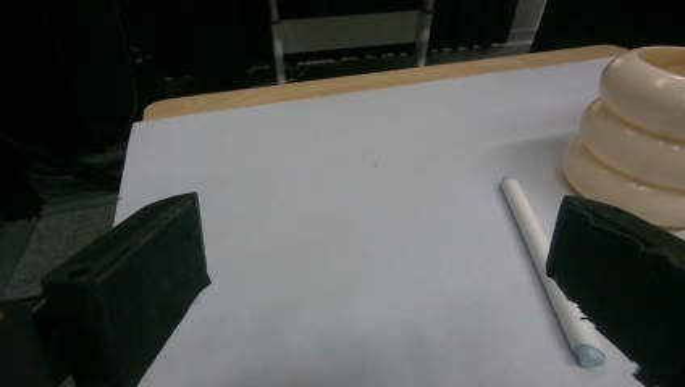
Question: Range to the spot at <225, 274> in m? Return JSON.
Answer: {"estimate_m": 0.211}

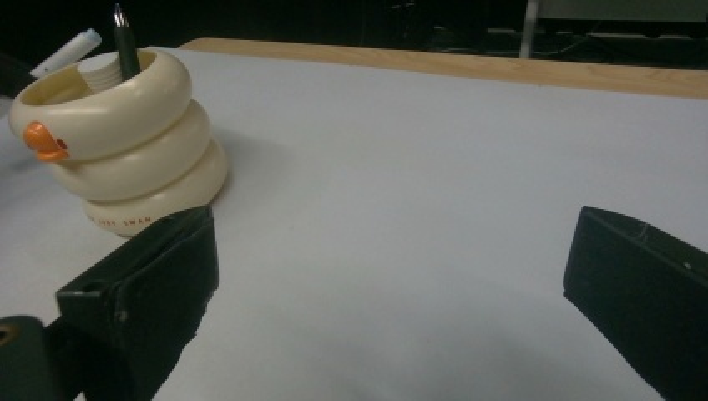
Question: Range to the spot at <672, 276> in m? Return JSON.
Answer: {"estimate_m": 0.062}

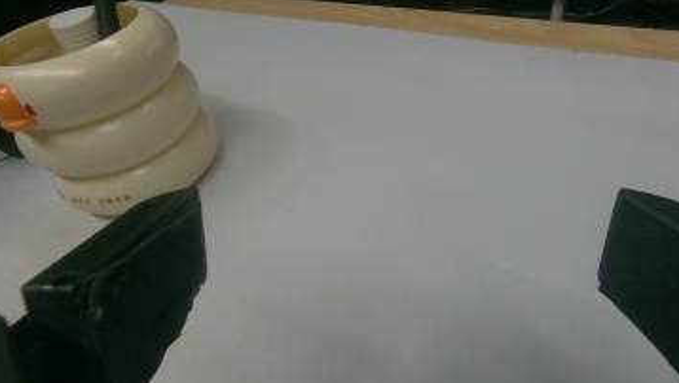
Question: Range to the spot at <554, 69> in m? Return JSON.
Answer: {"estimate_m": 0.299}

